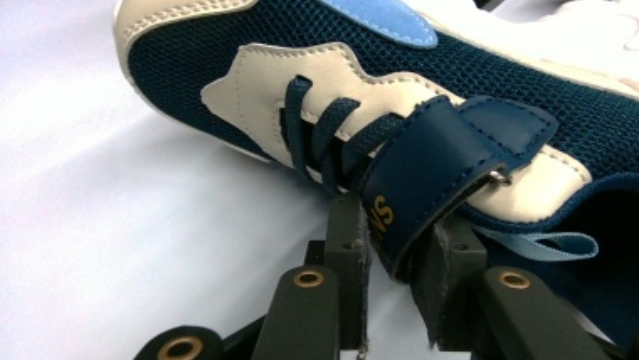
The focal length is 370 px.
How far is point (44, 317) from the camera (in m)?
0.140
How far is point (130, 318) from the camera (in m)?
0.141
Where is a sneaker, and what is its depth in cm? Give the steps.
Location: (347, 91)
Opposite edges: (384, 263), (462, 31)
Size in pixels = √((462 - 384)² + (263 - 31)²) = 245 px
True size ≈ 7.1 cm
Depth = focal length · true size / size in pixels = 370 · 7.1 / 245 = 10.7 cm
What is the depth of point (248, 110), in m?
0.137
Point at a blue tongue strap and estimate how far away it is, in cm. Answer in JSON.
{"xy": [451, 143], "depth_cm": 8.2}
